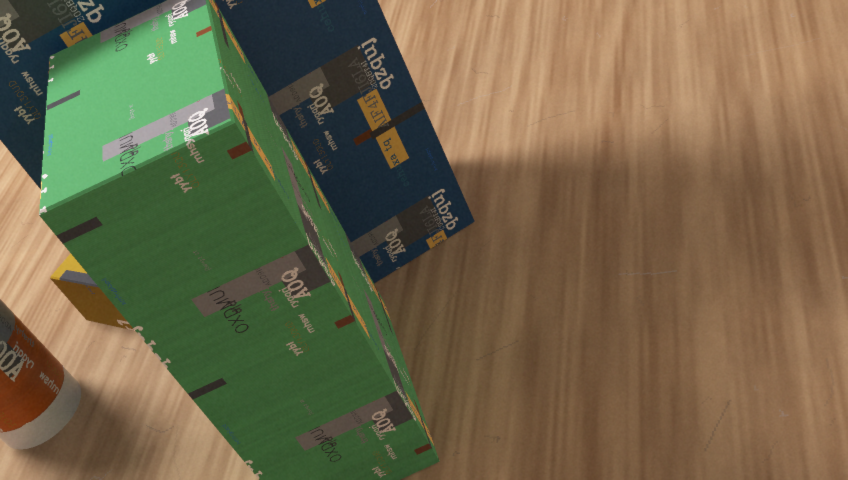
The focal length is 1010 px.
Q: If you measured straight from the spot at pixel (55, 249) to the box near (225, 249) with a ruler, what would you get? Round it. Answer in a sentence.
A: The distance is about 34 centimeters.
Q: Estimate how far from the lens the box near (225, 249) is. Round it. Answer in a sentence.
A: It's about 31 centimeters away.
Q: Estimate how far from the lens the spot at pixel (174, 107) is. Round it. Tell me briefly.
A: 30 centimeters from the camera.
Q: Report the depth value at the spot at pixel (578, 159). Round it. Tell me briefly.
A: Maybe 50 centimeters.
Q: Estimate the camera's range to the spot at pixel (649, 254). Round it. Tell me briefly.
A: Estimated at 44 centimeters.
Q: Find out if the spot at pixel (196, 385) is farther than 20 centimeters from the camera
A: yes
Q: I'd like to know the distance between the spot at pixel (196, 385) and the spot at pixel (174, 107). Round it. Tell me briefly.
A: approx 10 centimeters
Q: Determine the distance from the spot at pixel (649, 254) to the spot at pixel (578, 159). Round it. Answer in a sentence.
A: They're about 8 centimeters apart.
